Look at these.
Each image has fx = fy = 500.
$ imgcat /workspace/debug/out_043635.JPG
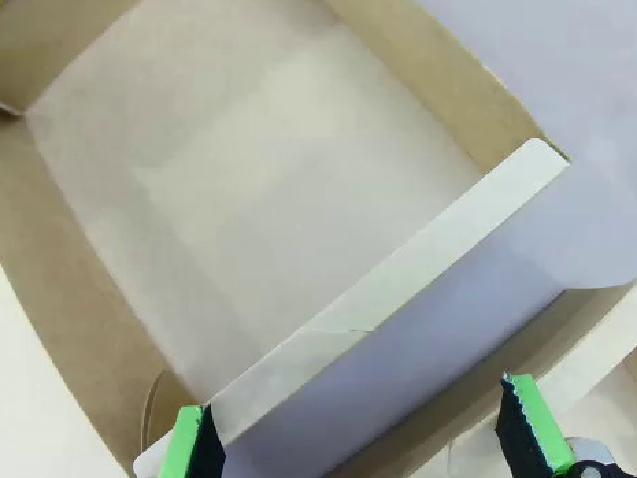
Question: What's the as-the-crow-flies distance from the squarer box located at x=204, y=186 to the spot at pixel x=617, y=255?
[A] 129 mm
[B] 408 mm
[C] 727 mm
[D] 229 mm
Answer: [D]

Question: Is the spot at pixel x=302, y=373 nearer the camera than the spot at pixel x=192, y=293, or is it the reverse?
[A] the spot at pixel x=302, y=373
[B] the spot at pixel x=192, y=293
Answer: [A]

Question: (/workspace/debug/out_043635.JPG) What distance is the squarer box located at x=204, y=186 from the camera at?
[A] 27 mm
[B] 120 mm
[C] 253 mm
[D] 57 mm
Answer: [C]

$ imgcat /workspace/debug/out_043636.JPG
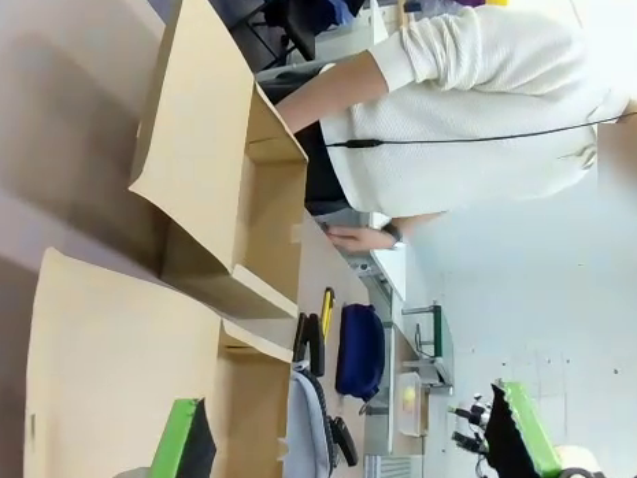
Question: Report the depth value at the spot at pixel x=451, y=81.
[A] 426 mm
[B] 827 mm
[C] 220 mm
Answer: [B]

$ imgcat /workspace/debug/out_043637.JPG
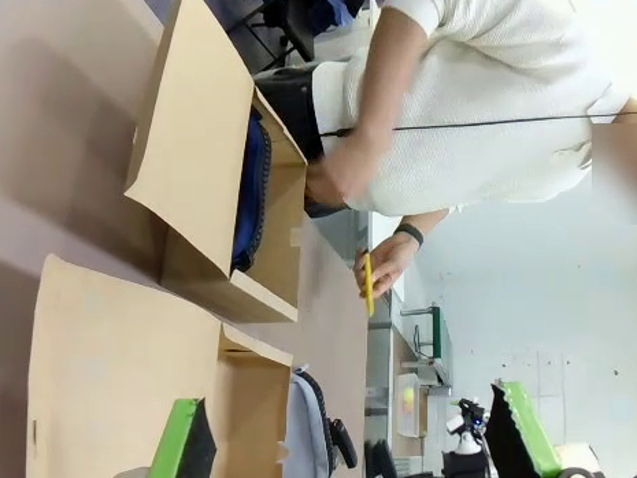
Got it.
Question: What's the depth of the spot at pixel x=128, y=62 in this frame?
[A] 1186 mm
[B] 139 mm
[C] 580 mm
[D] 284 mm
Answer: [C]

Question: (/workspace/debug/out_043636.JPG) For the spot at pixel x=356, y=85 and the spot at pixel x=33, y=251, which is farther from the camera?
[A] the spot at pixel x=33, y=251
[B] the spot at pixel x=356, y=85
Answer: [B]

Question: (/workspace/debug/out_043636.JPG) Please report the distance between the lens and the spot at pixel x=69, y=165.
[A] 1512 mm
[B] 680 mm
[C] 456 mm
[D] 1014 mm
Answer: [C]

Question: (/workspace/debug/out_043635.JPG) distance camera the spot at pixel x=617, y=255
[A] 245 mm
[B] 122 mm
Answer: [A]

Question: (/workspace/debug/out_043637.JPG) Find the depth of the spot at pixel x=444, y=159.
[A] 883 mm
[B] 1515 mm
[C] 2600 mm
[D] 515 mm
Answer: [A]

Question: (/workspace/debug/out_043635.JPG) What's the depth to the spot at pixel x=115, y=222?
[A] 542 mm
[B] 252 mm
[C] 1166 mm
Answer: [B]

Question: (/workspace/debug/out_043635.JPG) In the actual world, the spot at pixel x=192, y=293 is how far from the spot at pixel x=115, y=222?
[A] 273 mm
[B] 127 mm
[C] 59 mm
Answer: [C]

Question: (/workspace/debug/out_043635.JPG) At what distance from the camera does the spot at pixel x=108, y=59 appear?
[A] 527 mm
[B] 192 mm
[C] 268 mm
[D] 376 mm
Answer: [C]

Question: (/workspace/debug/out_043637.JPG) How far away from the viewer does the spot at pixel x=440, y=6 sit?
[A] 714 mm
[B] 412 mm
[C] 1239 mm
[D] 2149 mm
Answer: [A]

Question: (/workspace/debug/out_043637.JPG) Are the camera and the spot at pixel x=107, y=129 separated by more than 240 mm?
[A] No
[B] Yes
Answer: [B]

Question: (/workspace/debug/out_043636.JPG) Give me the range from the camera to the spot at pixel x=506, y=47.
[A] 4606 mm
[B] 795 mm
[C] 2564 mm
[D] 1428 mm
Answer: [B]

